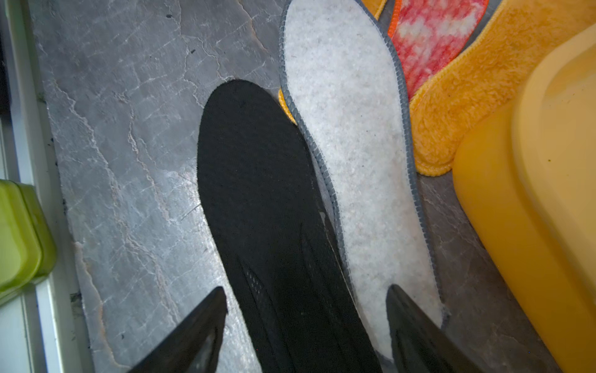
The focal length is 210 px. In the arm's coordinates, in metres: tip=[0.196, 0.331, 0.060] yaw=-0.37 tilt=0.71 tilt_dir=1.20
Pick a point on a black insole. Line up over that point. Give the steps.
Black insole: at (258, 193)
Spot straight below the gripper: (303, 281)
Gap right in the picture ≈ -0.033 m
Gap up in the picture ≈ 0.055 m
Picture right, in the arm's axes = (cos(yaw), sin(yaw)) = (cos(-0.37), sin(-0.37)) = (0.932, -0.362)
Picture up, in the arm's axes = (-sin(yaw), cos(yaw)) = (0.362, 0.932)
Move = gap right · picture right + gap up · picture up = -0.033 · (0.932, -0.362) + 0.055 · (0.362, 0.932) = (-0.011, 0.063) m
Target = tip + move = (0.196, 0.331) + (-0.011, 0.063) = (0.185, 0.394) m
Length of the move = √((-0.011)² + 0.063²) = 0.064 m
Lined up before the move (within 0.02 m)? 0.064 ≥ 0.02, so no
